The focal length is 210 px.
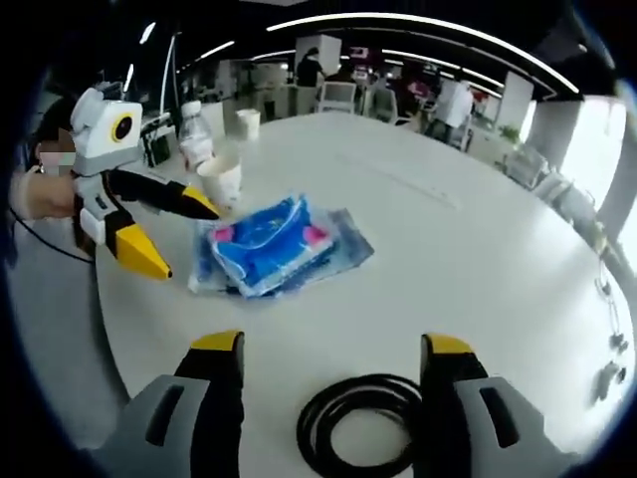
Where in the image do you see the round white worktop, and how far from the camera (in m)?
[478, 229], 0.333 m

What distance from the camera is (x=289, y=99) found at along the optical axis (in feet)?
10.37

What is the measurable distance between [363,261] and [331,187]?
0.19m

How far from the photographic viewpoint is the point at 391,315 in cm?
20.8

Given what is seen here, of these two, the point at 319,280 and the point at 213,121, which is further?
the point at 213,121

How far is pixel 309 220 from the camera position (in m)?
0.27

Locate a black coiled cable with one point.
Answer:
(360, 430)

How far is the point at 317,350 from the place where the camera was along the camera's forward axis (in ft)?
0.58

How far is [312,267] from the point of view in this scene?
23.3cm

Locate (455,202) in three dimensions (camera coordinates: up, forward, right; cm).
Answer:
(8.7, 39.3, 27.7)

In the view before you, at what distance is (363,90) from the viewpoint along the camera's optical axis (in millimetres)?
2630

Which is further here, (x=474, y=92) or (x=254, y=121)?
(x=474, y=92)

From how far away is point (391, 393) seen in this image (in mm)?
141

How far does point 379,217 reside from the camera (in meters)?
0.33

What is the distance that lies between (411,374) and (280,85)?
4.65m

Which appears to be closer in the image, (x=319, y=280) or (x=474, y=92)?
(x=319, y=280)

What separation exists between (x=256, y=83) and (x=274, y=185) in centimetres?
484.5

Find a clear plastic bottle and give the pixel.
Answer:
(194,129)

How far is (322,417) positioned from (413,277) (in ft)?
0.62

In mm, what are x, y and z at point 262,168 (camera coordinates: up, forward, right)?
(161, 423, -142)
